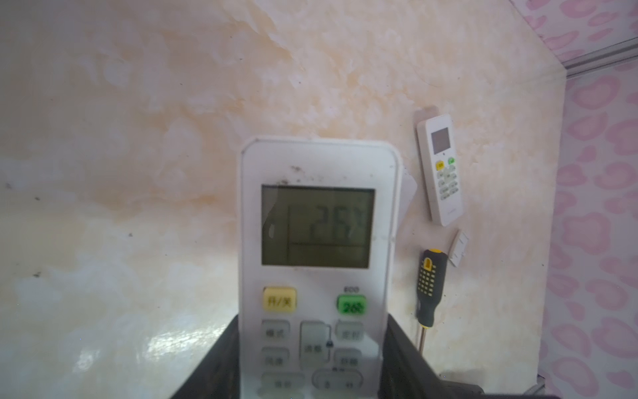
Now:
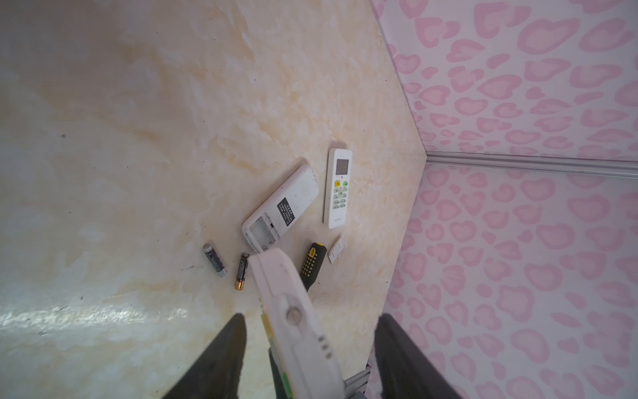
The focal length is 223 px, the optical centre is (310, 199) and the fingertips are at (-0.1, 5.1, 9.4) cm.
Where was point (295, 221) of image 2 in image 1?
[396, 233]
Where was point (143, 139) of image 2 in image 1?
[201, 206]
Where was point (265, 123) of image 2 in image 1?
[326, 128]
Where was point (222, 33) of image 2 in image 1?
[247, 47]
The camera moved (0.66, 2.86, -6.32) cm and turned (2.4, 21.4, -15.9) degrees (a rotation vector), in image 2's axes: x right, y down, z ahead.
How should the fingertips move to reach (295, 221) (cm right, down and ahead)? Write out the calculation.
In image 1: (396, 233)
Lens distortion: small
With the camera's turn undone = (396, 233) rotated by (-2.4, -21.4, 15.9) degrees = (297, 250)
Shift in y = 250 − 221 = 29 px
Pixels from centre = 250 − 199 = 51 px
Depth = (focal length × move down − pixels from centre × move ahead) ÷ shift = (223 × 2.86 − 51 × (-6.32)) ÷ 29 = (637.78 − (-322.32)) ÷ 29 = 960.1 ÷ 29 = 33.1 cm
Right of the camera ≈ -2.3 cm
Down from the camera ≈ 3.1 cm
Offset = (right, down, depth) − fingertips = (-2.3, 3.1, 33.1) − (-0.1, 5.1, 9.4) = (-2.2, -2.0, 23.7) cm
Between the fingers? no
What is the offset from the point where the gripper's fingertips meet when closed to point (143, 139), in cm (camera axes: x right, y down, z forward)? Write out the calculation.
In image 1: (201, 206)
Lens distortion: small
With the camera's turn undone = (201, 206) rotated by (-2.4, -21.4, 15.9) degrees = (70, 165)
Shift in x = 70 − 143 = -73 px
Pixels from centre = 70 − 310 = -240 px
Depth = (focal length × move right − pixels from centre × move ahead) ÷ shift = (223 × 0.66 − (-240) × (-6.32)) ÷ (-73) = (147.18 − 1516.8) ÷ (-73) = -1369.62 ÷ (-73) = 18.8 cm
Right of the camera ≈ -14.1 cm
Down from the camera ≈ -4.7 cm
Offset = (right, down, depth) − fingertips = (-14.1, -4.7, 18.8) − (-0.1, 5.1, 9.4) = (-14.0, -9.8, 9.4) cm
Between the fingers? no
